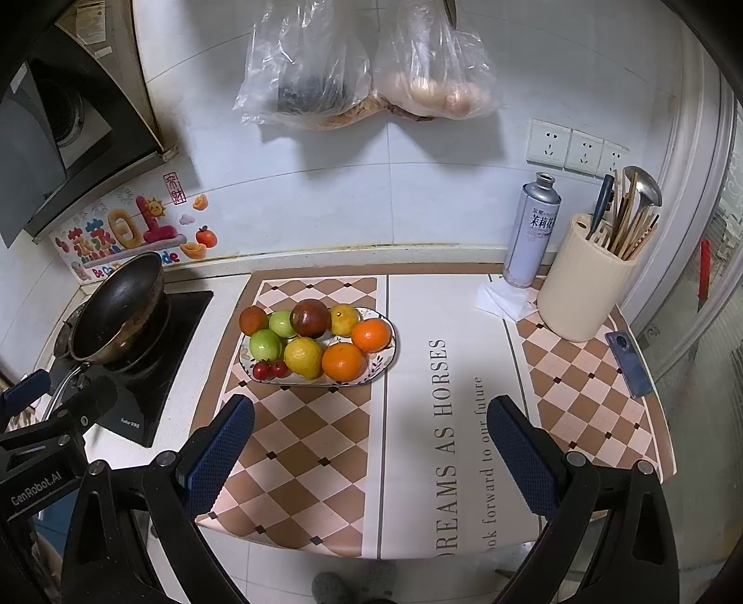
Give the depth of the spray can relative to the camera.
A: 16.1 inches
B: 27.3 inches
A
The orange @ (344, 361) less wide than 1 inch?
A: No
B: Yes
A
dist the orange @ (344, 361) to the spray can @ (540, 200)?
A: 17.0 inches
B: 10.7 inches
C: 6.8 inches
A
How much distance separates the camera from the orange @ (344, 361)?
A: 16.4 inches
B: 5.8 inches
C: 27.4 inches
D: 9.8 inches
A
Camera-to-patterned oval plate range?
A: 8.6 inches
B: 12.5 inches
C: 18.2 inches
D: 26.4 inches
C
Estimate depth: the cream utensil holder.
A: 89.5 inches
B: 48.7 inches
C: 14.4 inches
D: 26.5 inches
C
